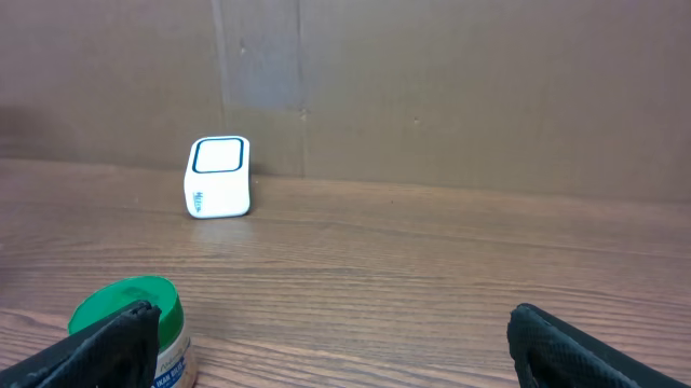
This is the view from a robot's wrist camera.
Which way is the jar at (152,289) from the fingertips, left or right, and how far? 14.0 centimeters left
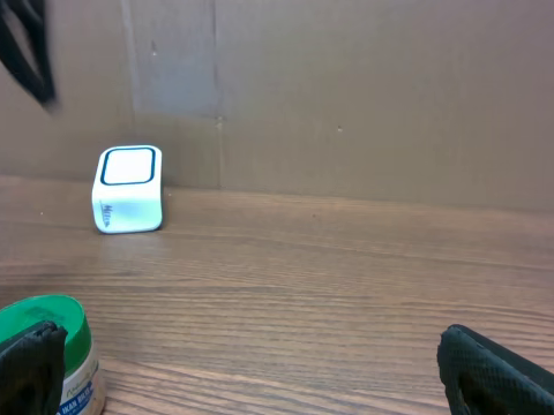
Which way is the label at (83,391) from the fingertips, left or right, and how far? 11.9 centimeters left
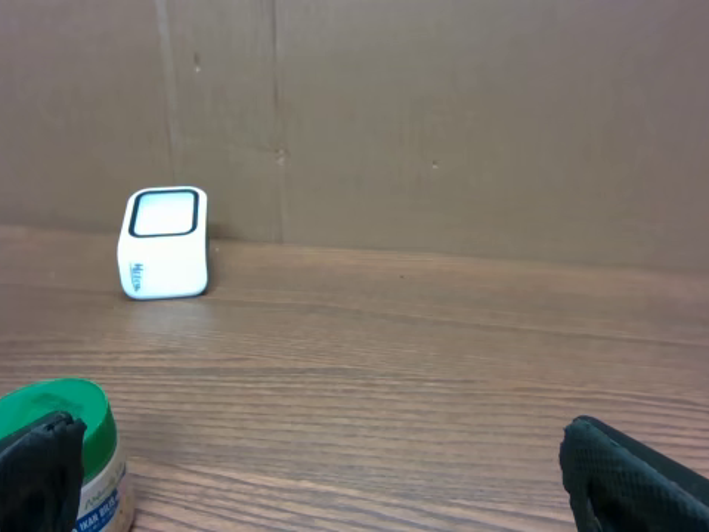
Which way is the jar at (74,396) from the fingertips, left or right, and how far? 14.0 centimeters left
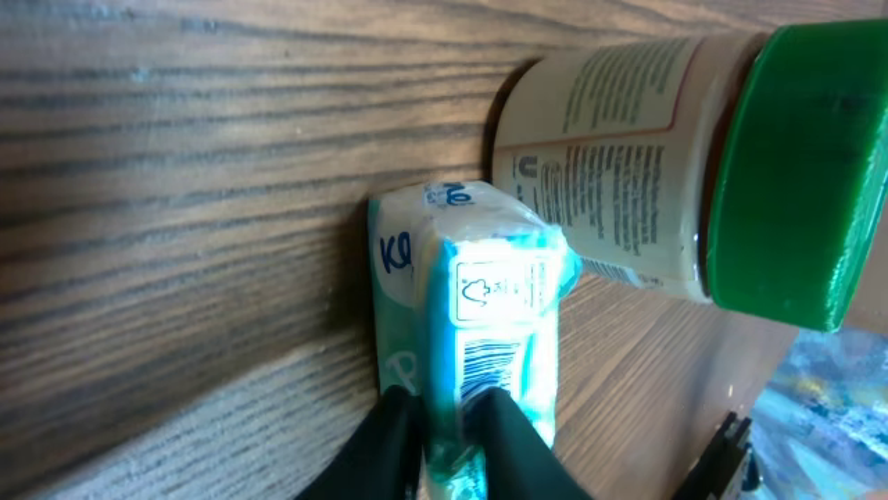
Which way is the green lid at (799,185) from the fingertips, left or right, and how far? 6.4 centimeters right
